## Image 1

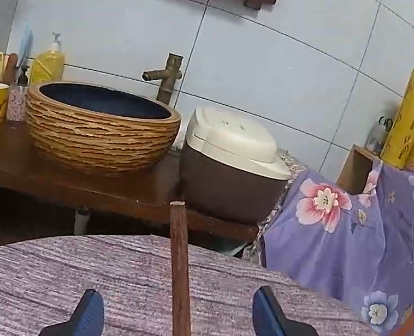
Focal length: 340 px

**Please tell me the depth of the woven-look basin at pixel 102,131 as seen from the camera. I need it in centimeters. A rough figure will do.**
63

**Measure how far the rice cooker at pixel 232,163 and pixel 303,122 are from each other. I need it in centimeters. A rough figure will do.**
63

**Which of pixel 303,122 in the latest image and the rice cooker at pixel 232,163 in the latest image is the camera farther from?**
pixel 303,122 in the latest image

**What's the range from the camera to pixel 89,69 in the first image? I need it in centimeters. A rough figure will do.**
98

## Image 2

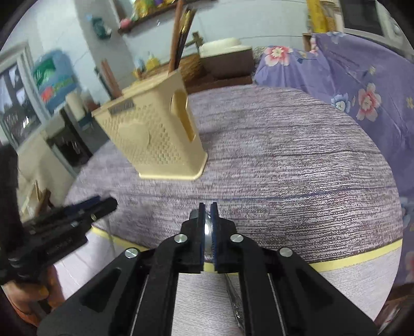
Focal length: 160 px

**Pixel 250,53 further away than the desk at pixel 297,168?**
yep

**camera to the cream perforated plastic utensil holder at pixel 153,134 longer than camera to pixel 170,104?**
yep

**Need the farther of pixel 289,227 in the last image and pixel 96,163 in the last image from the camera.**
pixel 96,163 in the last image

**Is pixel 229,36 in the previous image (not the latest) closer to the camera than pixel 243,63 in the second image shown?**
nope

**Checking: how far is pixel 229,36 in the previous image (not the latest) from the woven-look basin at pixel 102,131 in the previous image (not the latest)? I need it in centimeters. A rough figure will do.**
59

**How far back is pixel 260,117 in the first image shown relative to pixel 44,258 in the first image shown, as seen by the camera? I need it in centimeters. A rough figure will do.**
74

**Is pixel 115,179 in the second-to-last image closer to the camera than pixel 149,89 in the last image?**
nope

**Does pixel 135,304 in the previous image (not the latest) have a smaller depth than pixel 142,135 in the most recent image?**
nope

